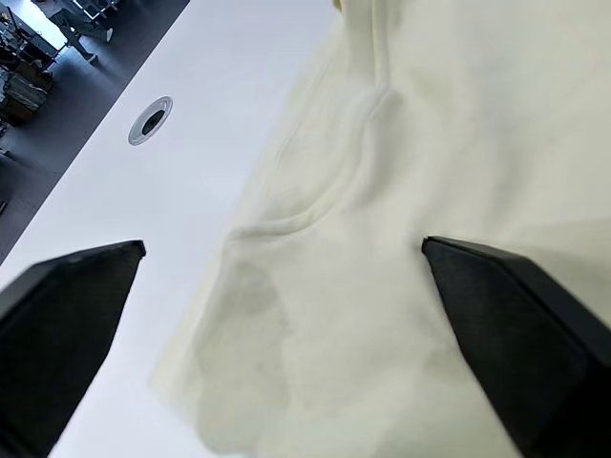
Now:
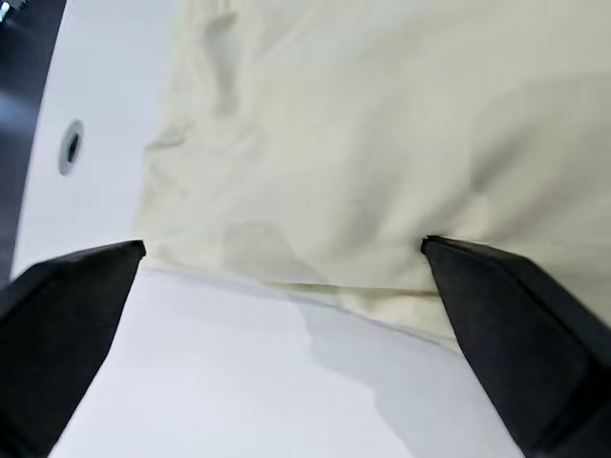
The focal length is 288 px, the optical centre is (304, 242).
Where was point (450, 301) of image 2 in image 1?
on the gripper
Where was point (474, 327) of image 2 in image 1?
on the gripper
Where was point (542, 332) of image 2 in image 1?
on the gripper
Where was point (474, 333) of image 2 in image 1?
on the gripper
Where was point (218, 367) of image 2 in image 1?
[218, 424]
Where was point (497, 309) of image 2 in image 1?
on the gripper
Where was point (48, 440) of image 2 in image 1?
on the gripper
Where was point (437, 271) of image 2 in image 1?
on the gripper
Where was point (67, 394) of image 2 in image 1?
on the gripper
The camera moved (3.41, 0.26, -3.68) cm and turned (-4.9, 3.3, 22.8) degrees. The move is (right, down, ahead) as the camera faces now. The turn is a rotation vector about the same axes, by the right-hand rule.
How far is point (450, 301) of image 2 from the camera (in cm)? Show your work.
Same point in image 1: it moves with the camera, so can't triangulate
Depth by eye ~ 8.1 cm
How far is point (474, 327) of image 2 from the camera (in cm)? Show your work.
Same point in image 1: it moves with the camera, so can't triangulate
Depth by eye ~ 7.1 cm
